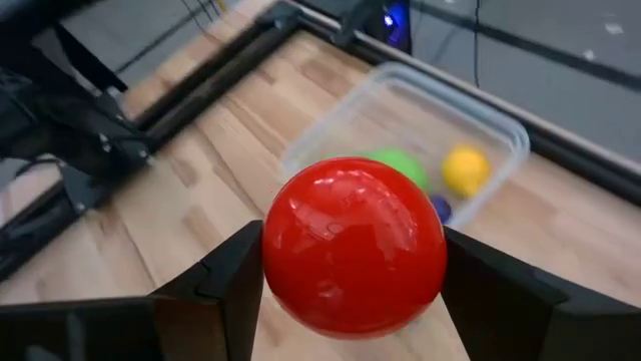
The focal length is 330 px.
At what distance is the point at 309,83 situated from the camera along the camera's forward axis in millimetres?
465

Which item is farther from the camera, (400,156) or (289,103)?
(289,103)

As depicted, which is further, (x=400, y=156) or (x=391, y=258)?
(x=400, y=156)

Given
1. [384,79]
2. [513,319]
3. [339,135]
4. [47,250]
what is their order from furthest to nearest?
[47,250] > [339,135] > [384,79] > [513,319]

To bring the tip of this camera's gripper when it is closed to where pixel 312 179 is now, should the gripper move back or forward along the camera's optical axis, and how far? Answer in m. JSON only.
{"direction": "back", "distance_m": 0.020}

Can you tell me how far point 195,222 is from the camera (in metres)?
0.405

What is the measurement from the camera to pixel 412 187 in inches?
3.58

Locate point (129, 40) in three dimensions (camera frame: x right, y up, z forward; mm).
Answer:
(-1400, 1061, 2400)

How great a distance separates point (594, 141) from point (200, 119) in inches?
52.21

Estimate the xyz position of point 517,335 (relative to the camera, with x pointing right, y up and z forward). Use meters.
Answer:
(0.043, -0.033, 0.070)

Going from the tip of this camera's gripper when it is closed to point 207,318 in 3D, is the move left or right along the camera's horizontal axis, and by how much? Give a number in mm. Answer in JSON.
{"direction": "left", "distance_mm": 30}

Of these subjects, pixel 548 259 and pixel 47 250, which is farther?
pixel 47 250

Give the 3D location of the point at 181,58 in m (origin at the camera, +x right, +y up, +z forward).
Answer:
(-0.246, 0.225, 0.584)

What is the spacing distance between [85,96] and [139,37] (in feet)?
7.115

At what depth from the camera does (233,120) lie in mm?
471

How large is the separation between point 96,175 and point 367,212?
494mm

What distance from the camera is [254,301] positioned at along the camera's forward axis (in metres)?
0.086

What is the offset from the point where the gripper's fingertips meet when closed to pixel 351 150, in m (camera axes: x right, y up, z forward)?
(0.029, 0.057, 0.282)

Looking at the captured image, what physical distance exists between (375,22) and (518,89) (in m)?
1.119

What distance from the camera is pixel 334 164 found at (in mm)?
92

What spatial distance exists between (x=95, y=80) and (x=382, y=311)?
53.77 inches

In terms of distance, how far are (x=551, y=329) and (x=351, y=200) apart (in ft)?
0.159

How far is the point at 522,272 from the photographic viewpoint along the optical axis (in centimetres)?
7.3

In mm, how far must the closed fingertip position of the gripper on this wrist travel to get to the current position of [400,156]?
226

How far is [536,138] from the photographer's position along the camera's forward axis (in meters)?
0.321

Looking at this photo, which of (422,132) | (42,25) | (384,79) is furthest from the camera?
(42,25)

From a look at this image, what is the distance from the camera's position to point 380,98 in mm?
417
